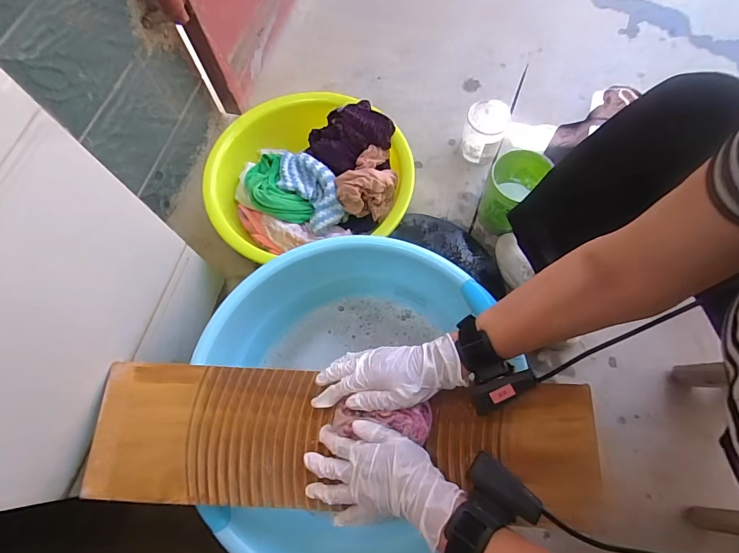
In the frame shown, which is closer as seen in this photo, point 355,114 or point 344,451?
point 344,451

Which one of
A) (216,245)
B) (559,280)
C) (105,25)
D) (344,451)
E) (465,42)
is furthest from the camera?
(465,42)

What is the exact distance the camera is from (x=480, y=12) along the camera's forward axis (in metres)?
1.06

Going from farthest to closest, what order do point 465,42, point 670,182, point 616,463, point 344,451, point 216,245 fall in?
point 465,42
point 216,245
point 616,463
point 670,182
point 344,451

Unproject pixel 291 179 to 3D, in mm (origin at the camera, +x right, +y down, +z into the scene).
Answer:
(-136, -170, 712)

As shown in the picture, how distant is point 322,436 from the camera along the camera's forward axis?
1.535 ft

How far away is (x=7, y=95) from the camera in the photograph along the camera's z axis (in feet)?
1.11

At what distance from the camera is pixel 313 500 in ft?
1.51

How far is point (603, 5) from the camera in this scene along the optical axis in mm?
1053

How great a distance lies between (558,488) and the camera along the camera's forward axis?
0.45 m

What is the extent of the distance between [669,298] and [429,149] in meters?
0.63

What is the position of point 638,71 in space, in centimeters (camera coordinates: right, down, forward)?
(62.7, -47.9, 95.0)

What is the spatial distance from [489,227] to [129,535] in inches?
31.24

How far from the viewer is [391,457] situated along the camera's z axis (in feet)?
1.35

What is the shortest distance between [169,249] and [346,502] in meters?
0.41

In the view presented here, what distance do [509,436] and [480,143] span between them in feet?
1.82

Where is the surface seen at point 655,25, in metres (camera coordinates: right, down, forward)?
(0.700, -0.614, 0.997)

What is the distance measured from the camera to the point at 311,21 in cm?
101.2

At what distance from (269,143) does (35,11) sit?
37.5 centimetres

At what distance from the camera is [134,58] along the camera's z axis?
0.63 metres

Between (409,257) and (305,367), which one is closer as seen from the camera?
(409,257)

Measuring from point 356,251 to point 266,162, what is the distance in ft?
0.97
